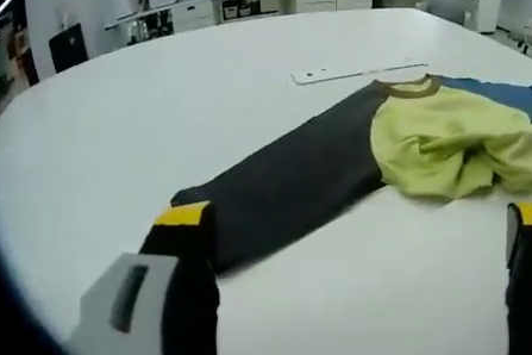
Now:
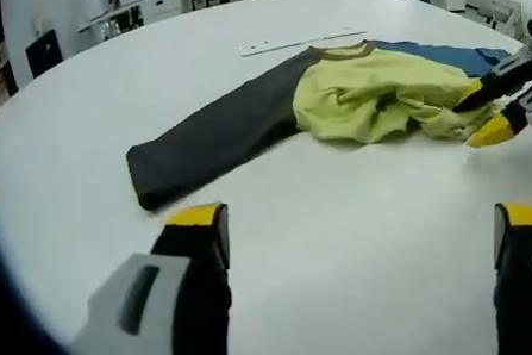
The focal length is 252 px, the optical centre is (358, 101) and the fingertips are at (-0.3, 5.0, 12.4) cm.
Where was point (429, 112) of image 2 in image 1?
[513, 168]
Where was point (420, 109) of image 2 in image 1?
[505, 165]
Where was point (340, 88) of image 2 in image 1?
[423, 137]
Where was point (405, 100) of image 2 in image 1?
[492, 154]
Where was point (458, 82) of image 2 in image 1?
[530, 130]
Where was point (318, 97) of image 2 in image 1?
[400, 146]
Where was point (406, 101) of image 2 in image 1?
[493, 155]
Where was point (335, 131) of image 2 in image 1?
[423, 187]
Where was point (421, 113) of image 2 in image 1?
[506, 170]
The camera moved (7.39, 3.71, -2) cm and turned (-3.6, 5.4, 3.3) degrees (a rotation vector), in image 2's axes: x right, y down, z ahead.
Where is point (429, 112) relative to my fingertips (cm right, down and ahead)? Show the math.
In image 1: (513, 168)
Lens distortion: too large to triangulate
Estimated depth ≈ 28.0 cm
Right of the camera = (x - centre x) * depth / focal length = (429 - 358) * 28.0 / 252 = 7.9 cm
Down from the camera = (y - centre y) * depth / focal length = (112 - 101) * 28.0 / 252 = 1.2 cm
Offset = (right, down, depth) - fingertips = (7.9, 1.2, 28.0) - (-0.3, 5.0, 12.4) = (8.2, -3.8, 15.6) cm
Between the fingers? no
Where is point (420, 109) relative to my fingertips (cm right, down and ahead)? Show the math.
In image 1: (505, 165)
Lens distortion: too large to triangulate
Estimated depth ≈ 28.2 cm
Right of the camera ≈ 7.1 cm
Down from the camera ≈ 1.0 cm
Offset = (right, down, depth) - fingertips = (7.1, 1.0, 28.2) - (-0.3, 5.0, 12.4) = (7.4, -4.0, 15.8) cm
Between the fingers? no
